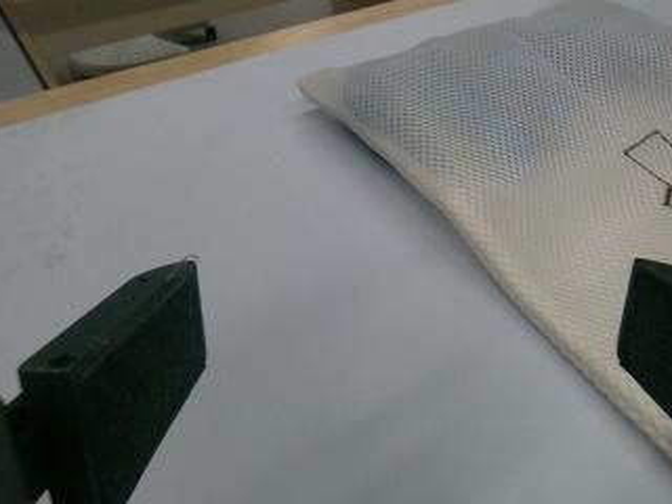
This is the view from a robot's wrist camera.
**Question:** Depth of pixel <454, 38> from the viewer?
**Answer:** Roughly 31.1 centimeters

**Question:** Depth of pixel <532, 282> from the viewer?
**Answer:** Roughly 20.1 centimeters

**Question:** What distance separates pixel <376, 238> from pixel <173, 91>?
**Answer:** Roughly 24.4 centimeters

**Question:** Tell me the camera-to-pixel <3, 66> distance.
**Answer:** Roughly 114.1 centimeters

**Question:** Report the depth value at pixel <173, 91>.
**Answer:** Roughly 38.0 centimeters

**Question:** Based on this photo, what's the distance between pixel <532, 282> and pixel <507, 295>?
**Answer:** Roughly 1.2 centimeters

